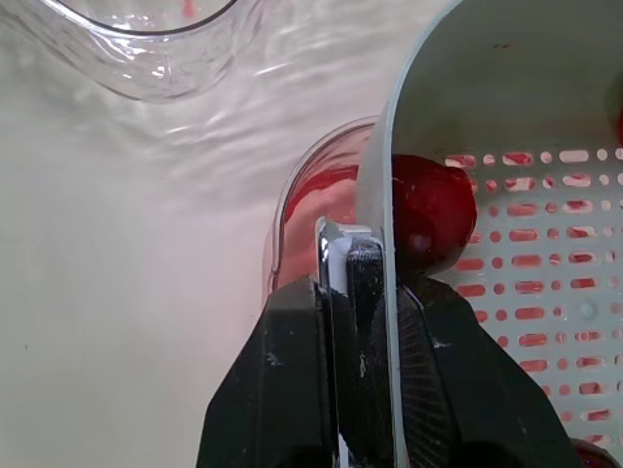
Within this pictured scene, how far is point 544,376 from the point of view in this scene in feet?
0.435

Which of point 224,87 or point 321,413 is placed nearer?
point 321,413

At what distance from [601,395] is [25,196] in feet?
0.737

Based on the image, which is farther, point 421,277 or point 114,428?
point 114,428

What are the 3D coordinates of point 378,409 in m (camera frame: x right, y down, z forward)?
(0.010, 0.026, 0.074)

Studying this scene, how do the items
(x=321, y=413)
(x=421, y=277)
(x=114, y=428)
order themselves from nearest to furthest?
(x=321, y=413) → (x=421, y=277) → (x=114, y=428)

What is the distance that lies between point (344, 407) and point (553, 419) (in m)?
0.028

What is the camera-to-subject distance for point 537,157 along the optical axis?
13.8cm

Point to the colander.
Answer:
(505, 44)

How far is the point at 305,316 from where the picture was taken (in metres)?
0.074

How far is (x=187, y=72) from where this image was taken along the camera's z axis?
9.32 inches

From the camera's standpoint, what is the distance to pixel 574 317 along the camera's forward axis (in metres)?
0.134

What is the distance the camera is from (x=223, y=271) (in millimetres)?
230

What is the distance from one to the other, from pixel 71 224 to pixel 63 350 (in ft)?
0.176

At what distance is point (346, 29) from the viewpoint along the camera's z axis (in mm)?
247

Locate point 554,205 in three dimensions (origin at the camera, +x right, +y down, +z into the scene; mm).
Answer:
(64, -8, 136)

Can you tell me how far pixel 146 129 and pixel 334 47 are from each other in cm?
9.6

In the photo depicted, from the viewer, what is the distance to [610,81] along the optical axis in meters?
0.123
